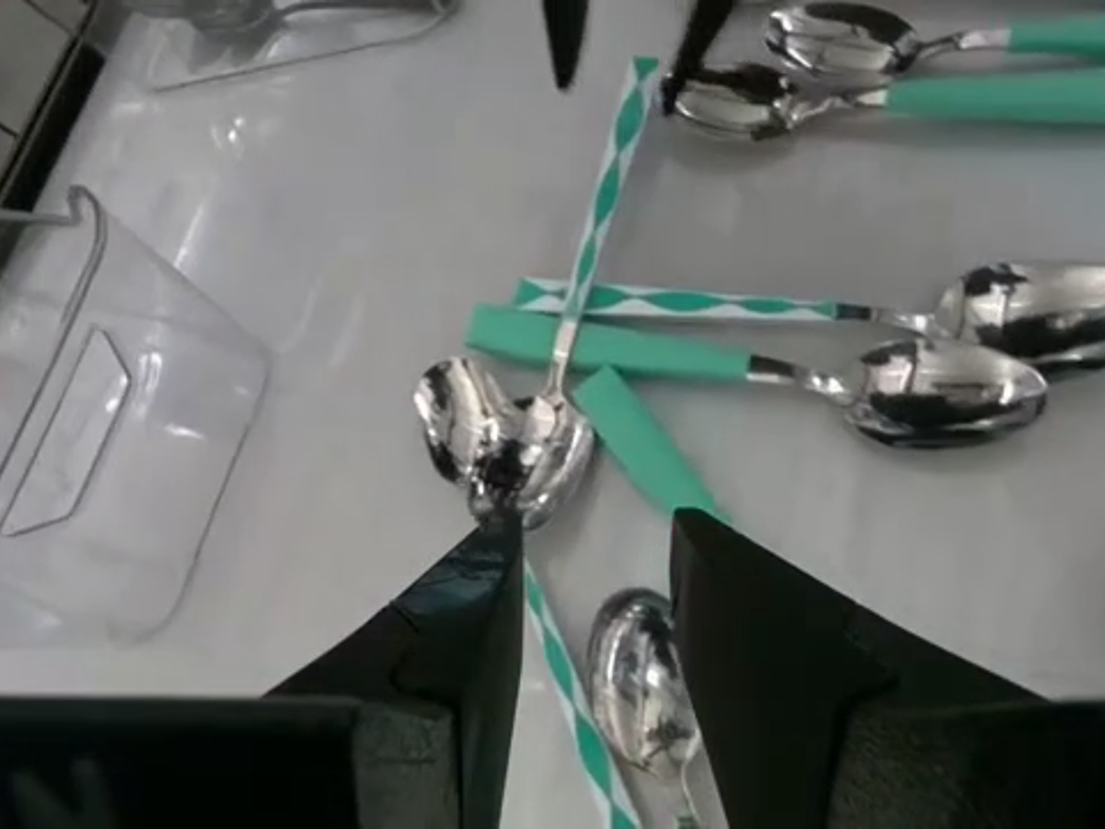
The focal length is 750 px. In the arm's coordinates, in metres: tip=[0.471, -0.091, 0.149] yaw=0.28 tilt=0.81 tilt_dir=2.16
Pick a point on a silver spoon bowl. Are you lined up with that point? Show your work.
Silver spoon bowl: pixel (631, 668)
Going straight down, the gripper lands at: (692, 657)
Gap right in the picture ≈ -0.018 m
Gap up in the picture ≈ -0.004 m
Picture right, in the arm's axes = (cos(yaw), sin(yaw)) = (cos(0.28), sin(0.28)) = (0.961, 0.276)
Picture up, in the arm's axes = (-sin(yaw), cos(yaw)) = (-0.276, 0.961)
Move = gap right * picture right + gap up * picture up = -0.018 * (0.961, 0.276) + (-0.004) * (-0.276, 0.961) = (-0.016, -0.009) m
New position = tip + move = (0.471, -0.091) + (-0.016, -0.009) = (0.455, -0.100) m
Distance to move = sqrt((-0.016)^2 + (-0.009)^2) = 0.018 m
Lined up (within 0.02 m)? 0.018 < 0.02, so yes
